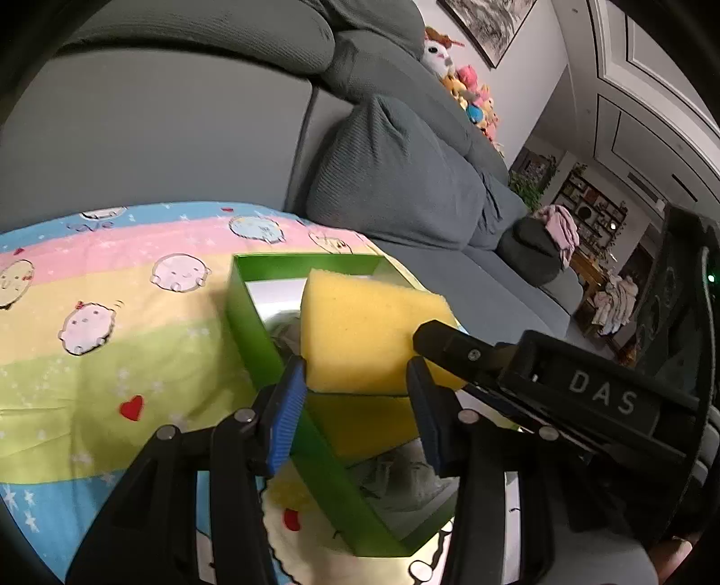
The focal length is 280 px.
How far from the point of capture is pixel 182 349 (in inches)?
8.38

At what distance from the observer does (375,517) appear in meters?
0.113

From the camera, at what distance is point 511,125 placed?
133.7 cm

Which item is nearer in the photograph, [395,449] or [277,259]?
[395,449]

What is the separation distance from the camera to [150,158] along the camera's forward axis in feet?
1.118

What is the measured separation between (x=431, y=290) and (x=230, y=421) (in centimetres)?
51.6

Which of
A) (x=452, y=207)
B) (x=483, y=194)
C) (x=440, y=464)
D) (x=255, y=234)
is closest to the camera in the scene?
(x=440, y=464)

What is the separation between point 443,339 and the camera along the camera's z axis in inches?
4.64

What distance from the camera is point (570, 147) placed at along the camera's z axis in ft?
8.686

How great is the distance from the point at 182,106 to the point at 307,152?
1.044 ft

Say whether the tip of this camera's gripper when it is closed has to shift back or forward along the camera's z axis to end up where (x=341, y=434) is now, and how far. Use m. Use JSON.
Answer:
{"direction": "forward", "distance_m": 0.021}

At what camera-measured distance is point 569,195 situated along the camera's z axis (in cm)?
296.1

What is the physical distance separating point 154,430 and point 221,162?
491mm

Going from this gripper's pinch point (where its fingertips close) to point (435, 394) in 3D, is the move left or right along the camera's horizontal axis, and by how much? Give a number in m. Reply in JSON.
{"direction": "right", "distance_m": 0.027}

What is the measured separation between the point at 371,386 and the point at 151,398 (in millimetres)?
182

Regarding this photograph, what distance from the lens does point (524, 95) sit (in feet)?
3.971

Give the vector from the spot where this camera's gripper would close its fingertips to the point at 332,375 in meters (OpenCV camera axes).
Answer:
(-0.012, 0.001, -0.012)

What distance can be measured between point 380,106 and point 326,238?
305mm

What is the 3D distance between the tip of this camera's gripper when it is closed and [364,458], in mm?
68

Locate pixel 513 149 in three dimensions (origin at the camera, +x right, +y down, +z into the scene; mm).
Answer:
(1075, -1025, 1536)

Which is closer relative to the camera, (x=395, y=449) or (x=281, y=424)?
(x=281, y=424)

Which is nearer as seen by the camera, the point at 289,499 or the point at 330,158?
the point at 289,499

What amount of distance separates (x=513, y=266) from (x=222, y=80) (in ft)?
4.387

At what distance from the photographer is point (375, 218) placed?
1.896 feet

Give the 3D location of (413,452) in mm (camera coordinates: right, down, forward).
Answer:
(36, 108, 165)

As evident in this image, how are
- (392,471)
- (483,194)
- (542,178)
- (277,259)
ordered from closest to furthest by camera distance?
(392,471)
(277,259)
(483,194)
(542,178)

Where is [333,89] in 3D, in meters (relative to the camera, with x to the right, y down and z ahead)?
(-0.066, -0.490, 0.525)
